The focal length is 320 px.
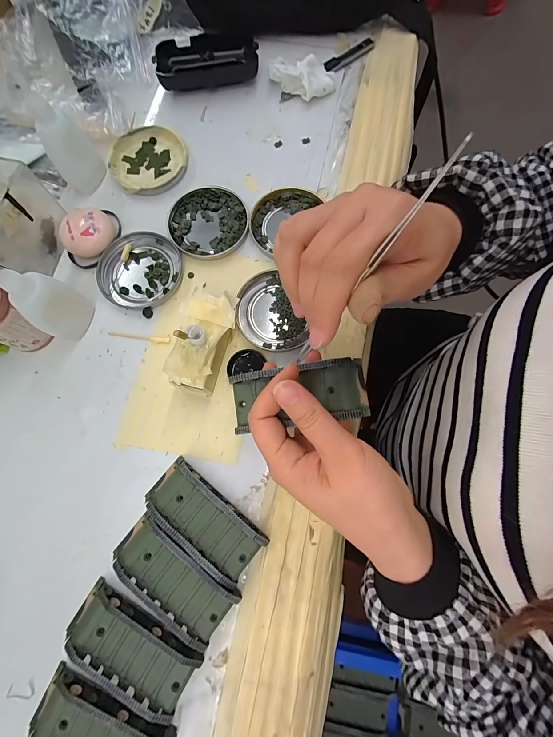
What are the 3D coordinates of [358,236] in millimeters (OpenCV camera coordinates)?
(39, -63, 154)

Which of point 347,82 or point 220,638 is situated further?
point 347,82

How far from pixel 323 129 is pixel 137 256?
245 millimetres

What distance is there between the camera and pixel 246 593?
0.807ft

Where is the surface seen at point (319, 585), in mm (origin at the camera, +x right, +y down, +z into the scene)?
(33, 167, 246)

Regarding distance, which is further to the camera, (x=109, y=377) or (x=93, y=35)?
(x=93, y=35)

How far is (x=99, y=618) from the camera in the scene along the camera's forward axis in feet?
0.770

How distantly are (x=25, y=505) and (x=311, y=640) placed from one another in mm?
252

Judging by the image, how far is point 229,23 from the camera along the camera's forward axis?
382mm

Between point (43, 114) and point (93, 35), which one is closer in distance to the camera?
point (43, 114)

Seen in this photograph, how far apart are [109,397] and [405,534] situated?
25.5cm

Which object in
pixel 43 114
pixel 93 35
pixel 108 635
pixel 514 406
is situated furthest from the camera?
pixel 93 35

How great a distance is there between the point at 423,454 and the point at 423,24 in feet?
1.609

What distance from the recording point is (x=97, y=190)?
1.101 feet

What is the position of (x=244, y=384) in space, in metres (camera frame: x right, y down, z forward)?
(-0.024, 0.012, 0.240)

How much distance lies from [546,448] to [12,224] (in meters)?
0.404

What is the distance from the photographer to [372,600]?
215 mm

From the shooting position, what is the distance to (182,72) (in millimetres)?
361

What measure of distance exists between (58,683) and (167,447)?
17.5 cm

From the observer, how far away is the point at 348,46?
1.241 ft

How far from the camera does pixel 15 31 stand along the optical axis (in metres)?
0.369

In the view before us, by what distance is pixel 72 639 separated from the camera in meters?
0.235

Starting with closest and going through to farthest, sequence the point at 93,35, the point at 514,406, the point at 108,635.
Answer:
the point at 514,406 < the point at 108,635 < the point at 93,35
